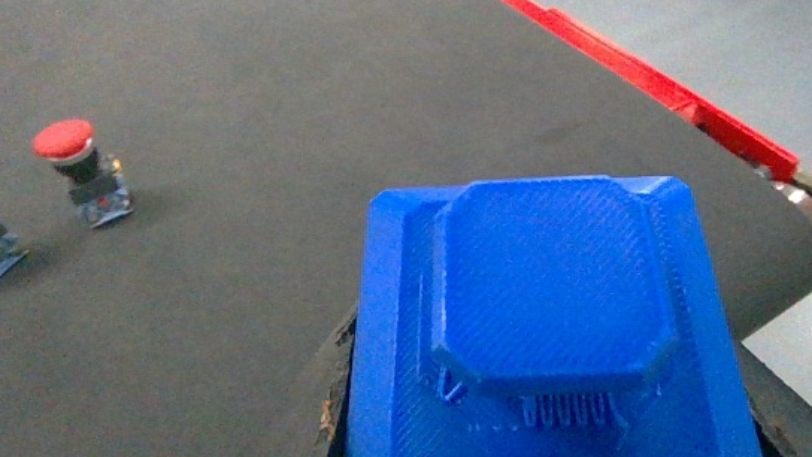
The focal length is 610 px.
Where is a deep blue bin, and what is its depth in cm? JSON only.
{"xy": [547, 383], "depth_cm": 6.0}
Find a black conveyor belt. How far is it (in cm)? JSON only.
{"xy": [275, 61], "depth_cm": 64.6}
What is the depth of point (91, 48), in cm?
70.7
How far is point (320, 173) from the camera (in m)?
0.494
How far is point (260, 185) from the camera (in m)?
0.487
